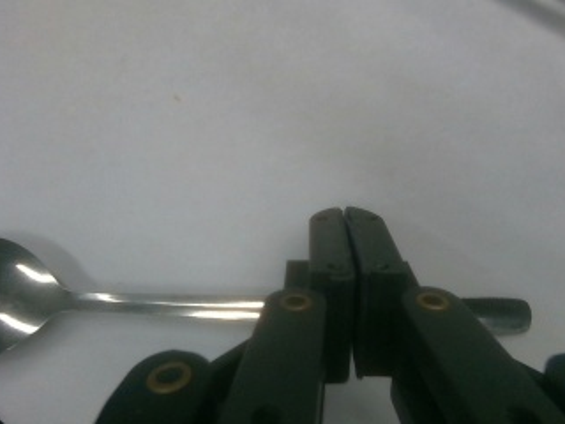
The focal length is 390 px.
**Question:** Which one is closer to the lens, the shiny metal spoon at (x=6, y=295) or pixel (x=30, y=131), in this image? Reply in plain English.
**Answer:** Between the shiny metal spoon at (x=6, y=295) and pixel (x=30, y=131), the one that comes first in depth is the shiny metal spoon at (x=6, y=295).

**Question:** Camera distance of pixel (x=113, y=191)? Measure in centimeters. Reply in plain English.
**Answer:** Pixel (x=113, y=191) lies at roughly 13.2 cm from the camera.

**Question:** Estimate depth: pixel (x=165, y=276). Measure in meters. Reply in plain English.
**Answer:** The range from the camera to pixel (x=165, y=276) is 0.122 m.

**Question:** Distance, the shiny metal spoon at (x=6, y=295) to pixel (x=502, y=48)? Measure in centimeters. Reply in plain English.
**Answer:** As the crow flies, the shiny metal spoon at (x=6, y=295) to pixel (x=502, y=48) is 18.5 cm.

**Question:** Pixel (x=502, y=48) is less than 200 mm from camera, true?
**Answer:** Yes.

